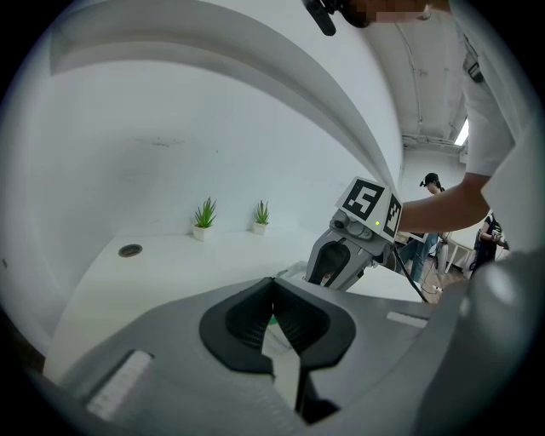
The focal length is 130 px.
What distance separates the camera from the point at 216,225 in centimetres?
45.3

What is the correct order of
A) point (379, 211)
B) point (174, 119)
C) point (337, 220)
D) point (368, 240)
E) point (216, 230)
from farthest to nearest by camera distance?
point (216, 230) → point (174, 119) → point (337, 220) → point (368, 240) → point (379, 211)

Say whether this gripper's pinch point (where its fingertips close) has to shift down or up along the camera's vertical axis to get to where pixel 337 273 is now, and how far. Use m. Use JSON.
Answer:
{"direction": "down", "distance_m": 0.034}

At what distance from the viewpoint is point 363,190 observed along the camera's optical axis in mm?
164

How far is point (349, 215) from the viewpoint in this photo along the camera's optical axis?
176 millimetres

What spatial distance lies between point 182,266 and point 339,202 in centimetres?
35.4

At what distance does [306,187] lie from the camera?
0.675m

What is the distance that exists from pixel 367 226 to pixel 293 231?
0.483 m

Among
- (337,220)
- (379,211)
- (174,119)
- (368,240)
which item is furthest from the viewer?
(174,119)

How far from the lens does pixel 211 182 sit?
403 mm

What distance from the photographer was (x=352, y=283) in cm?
16.3

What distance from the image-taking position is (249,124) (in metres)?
0.413

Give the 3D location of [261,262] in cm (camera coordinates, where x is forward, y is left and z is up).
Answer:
(34.0, 3.0, -12.8)

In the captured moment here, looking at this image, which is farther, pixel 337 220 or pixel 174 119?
pixel 174 119

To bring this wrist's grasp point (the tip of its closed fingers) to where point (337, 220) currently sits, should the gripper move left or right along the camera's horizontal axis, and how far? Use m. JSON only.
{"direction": "right", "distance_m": 0.096}

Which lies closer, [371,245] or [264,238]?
[371,245]

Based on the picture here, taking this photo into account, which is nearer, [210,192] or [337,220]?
[337,220]

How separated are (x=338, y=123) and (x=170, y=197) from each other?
1.023 m

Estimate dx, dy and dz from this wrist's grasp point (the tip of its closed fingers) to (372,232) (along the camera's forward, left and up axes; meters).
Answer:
(0.045, -0.135, 0.030)

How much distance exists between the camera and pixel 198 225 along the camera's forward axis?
37.9cm

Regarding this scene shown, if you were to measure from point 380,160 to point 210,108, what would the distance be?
1.711 m

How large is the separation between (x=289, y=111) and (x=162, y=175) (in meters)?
0.572

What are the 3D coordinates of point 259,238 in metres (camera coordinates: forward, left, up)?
(0.478, 0.048, -0.086)

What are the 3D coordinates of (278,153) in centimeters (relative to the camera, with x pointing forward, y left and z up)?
(51.9, -2.9, 26.9)

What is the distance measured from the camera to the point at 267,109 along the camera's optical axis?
429 mm

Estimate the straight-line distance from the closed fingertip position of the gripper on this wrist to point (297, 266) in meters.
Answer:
0.206

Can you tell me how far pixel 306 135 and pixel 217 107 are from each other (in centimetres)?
43.7
